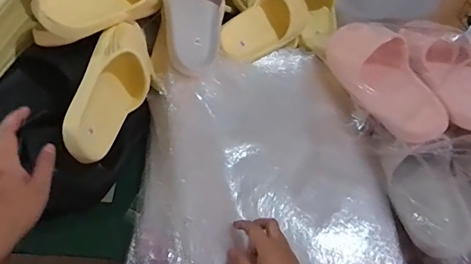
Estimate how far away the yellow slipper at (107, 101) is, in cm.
56.9
